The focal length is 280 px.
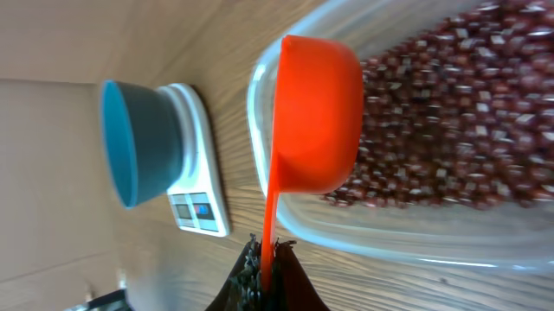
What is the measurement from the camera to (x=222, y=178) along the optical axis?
373mm

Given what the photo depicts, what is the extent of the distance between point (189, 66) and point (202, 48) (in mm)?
47

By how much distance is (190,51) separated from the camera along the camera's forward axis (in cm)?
40.1

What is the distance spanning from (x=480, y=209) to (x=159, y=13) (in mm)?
523

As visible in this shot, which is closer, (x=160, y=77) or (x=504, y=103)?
(x=504, y=103)

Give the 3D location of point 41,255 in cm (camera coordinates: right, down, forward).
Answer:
(-78.0, 33.8, 92.8)

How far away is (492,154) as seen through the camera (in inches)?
4.85

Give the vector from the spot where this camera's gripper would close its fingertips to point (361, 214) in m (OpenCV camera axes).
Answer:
(0.053, 0.002, 0.075)

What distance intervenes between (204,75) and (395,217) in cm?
30.6

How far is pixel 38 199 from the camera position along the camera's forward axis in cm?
92.2

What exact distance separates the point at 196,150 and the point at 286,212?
0.223 m

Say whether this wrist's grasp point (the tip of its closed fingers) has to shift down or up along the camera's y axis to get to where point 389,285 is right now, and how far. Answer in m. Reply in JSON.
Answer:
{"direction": "down", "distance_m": 0.061}

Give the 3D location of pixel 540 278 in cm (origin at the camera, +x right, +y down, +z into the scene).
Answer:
(13.3, 6.2, 14.0)

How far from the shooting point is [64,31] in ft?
2.054

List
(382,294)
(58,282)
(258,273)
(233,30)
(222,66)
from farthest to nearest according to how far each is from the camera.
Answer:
(58,282) > (222,66) > (233,30) > (382,294) > (258,273)

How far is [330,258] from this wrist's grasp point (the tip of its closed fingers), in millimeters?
168

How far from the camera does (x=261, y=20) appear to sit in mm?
276

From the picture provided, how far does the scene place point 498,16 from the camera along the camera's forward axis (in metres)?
0.118

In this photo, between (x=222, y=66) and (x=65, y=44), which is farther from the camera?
(x=65, y=44)

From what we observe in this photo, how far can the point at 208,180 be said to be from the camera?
35.7 cm

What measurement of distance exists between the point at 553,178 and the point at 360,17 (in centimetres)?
14.7

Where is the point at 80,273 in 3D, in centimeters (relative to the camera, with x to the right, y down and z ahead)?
(-69.3, 42.7, 99.4)

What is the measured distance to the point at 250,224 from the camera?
0.335 metres

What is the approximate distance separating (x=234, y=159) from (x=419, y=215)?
0.765ft

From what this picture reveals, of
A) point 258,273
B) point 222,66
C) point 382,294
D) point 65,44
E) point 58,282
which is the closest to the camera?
point 258,273

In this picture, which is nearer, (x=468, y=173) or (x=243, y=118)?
(x=468, y=173)

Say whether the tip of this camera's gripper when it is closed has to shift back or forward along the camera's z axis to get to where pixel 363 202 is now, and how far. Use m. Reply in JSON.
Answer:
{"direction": "forward", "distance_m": 0.075}
